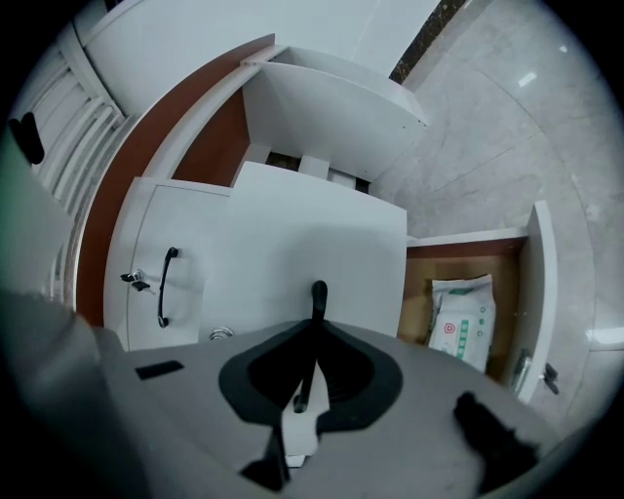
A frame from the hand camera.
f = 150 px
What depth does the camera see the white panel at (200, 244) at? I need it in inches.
It's 6.8 in away.

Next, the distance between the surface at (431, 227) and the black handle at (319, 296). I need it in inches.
Just about 18.2 in.

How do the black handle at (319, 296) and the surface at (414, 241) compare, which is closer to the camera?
The black handle at (319, 296) is in front.

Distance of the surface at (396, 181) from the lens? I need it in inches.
23.2 in, roughly.

